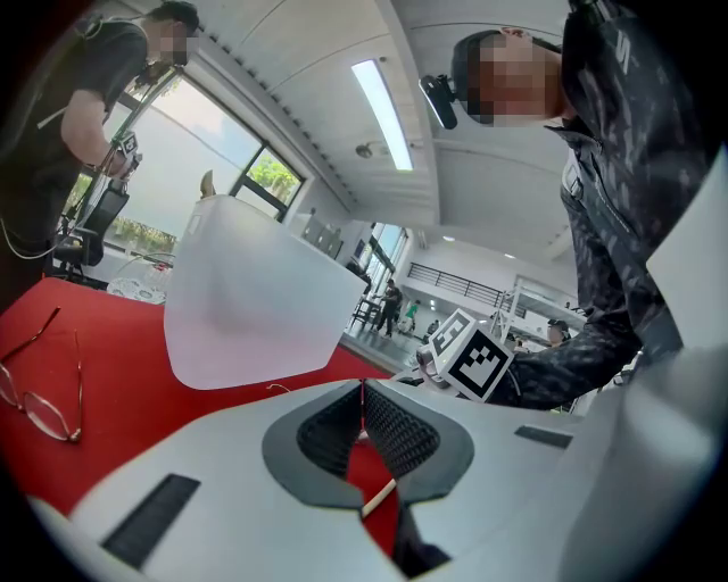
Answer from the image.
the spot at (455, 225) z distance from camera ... 106.9 inches
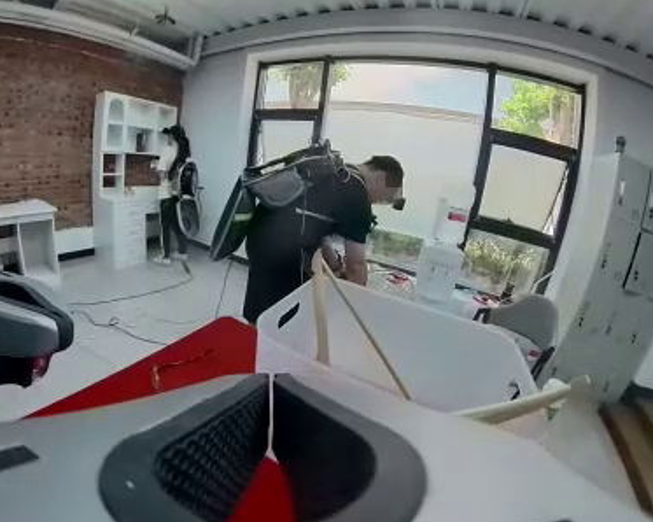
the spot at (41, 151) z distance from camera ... 62.6 inches
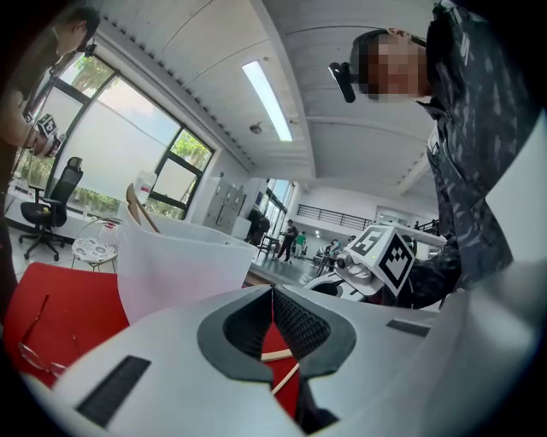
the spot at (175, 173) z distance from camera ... 90.7 inches
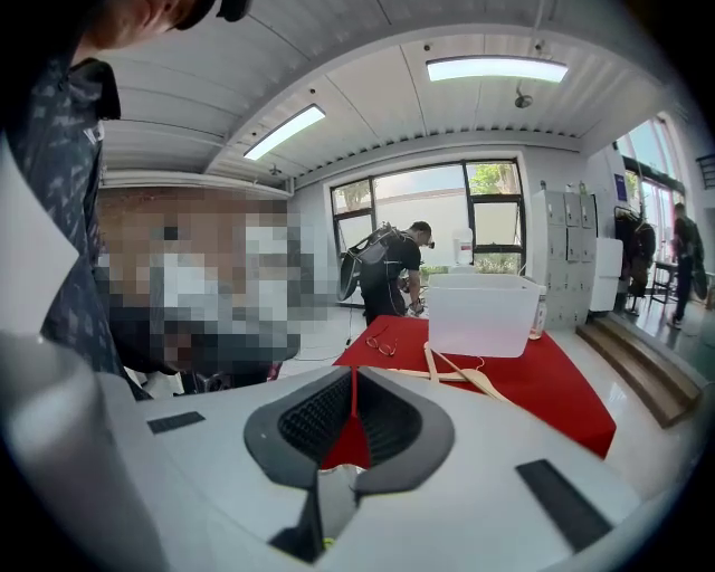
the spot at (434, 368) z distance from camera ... 16.8 inches
